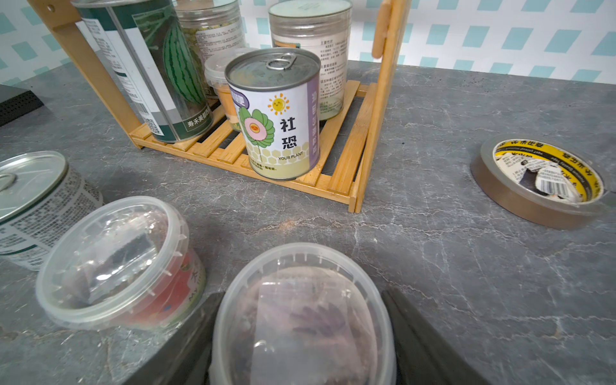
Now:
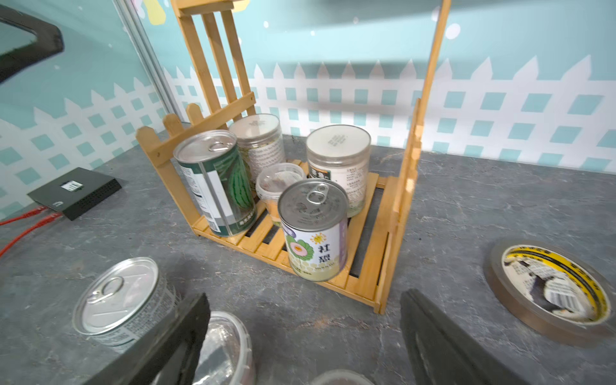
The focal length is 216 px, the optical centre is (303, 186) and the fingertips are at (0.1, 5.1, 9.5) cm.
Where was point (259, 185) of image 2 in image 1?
[208, 67]
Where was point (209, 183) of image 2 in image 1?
[132, 52]
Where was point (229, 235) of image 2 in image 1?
[176, 140]
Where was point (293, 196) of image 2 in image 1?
[248, 65]
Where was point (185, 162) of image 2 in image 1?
[86, 6]
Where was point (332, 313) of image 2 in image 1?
[301, 215]
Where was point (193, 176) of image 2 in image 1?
[106, 37]
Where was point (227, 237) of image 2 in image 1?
[174, 142]
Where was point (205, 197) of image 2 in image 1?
[130, 75]
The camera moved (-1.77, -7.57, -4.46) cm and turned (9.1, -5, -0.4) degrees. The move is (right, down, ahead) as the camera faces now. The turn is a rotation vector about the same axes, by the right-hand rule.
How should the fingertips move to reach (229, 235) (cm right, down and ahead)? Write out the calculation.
Match in image 1: (176, 140)
Lens distortion: small, but non-square pixels can throw off triangulation
Depth ≈ 31.1 cm
Right of the camera ≈ -10.7 cm
Down from the camera ≈ 6.6 cm
From the fingertips = (right, down, depth) - fingertips = (-10.7, 6.6, 31.1) - (0.1, 5.1, 9.5) = (-10.8, 1.5, 21.6) cm
Between the fingers? no
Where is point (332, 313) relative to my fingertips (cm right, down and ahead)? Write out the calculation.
Match in image 1: (301, 215)
Lens distortion: small, but non-square pixels can throw off triangulation
Depth ≈ 24.3 cm
Right of the camera ≈ 3.3 cm
Down from the camera ≈ 13.4 cm
From the fingertips = (right, down, depth) - fingertips = (3.3, 13.4, 24.3) - (0.1, 5.1, 9.5) = (3.2, 8.3, 14.8) cm
Between the fingers? no
